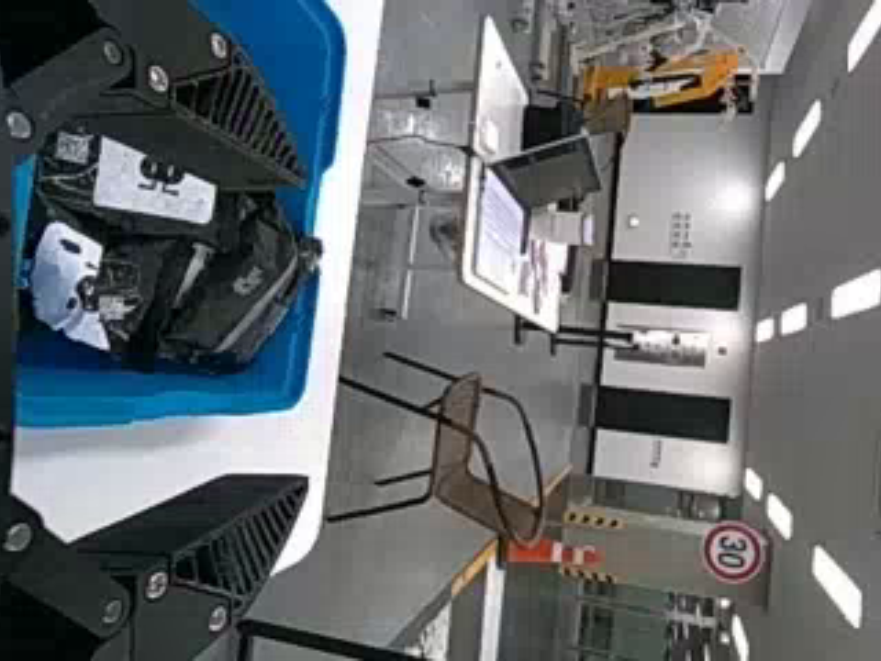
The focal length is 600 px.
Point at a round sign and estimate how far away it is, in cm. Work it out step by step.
Pixel: (730, 546)
Edge pixels: (733, 521), (733, 582)
Size in pixels = 582 - 521 = 61 px
Physical size: about 46.4 cm
Depth = focal length * physical size / size in pixels = 600 * 46.4 / 61 = 456.4 cm
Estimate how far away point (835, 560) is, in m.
4.906
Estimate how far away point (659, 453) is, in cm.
949.6
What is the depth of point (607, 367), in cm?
961.7
